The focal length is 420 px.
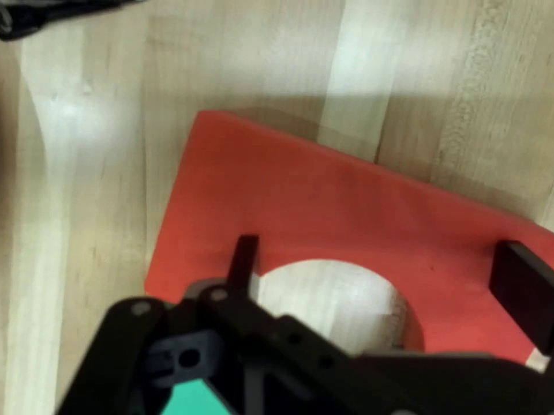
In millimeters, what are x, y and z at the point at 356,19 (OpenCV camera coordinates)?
(33, -77, 173)

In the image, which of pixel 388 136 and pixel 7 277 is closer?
pixel 388 136

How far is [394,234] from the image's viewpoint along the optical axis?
16.0cm

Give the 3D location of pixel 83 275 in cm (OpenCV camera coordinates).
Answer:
(-9.4, 3.3, 21.2)

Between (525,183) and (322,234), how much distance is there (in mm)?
96

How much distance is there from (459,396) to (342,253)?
0.277ft

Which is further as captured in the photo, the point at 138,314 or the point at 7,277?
the point at 7,277

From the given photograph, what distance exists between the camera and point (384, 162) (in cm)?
18.5

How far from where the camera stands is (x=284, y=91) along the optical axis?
182 millimetres

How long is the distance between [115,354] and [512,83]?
17.6cm

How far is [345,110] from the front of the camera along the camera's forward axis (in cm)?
18.1

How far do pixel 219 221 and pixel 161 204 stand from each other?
48mm

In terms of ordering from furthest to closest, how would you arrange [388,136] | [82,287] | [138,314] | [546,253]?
[82,287], [388,136], [546,253], [138,314]

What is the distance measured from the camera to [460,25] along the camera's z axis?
169mm

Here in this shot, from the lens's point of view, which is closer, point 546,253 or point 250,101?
point 546,253

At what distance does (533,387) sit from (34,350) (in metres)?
0.229

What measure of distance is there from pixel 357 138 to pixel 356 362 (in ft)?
0.392

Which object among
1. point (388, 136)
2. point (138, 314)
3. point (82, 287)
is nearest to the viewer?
point (138, 314)

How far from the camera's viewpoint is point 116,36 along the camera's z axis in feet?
0.605

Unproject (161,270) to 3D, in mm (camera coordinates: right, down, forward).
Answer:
(-45, 25, 170)

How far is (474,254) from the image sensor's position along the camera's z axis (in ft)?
0.517

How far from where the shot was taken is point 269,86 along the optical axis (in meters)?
0.183

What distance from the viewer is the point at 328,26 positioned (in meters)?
0.175
